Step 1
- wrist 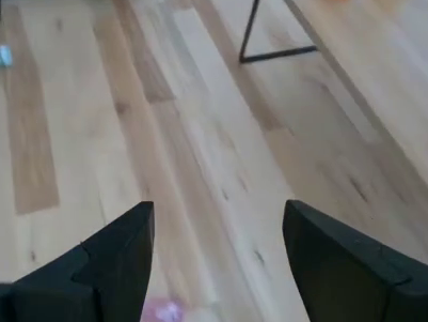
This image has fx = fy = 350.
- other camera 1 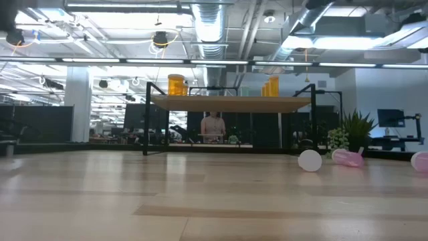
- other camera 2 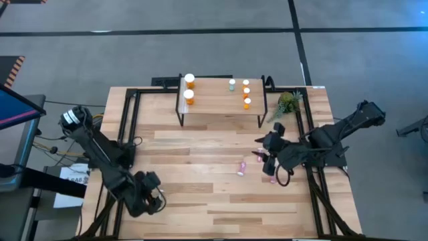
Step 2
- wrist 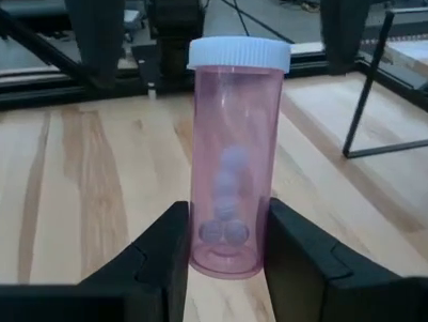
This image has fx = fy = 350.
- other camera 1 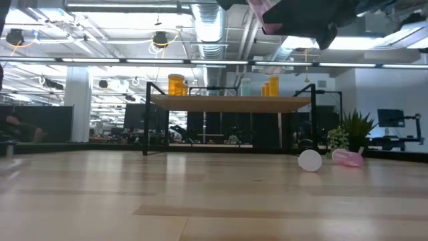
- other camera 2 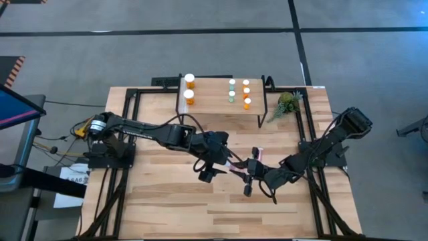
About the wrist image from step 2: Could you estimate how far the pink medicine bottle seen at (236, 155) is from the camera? The camera is separated from the pink medicine bottle seen at (236, 155) by 8.9 centimetres.
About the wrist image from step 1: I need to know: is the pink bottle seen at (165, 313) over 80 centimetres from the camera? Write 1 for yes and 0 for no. 0
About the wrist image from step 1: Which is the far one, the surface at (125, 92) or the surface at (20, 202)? Of the surface at (125, 92) and the surface at (20, 202), the one with the larger depth is the surface at (125, 92).
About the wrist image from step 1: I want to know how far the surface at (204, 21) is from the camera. The distance from the camera to the surface at (204, 21) is 56.6 centimetres.
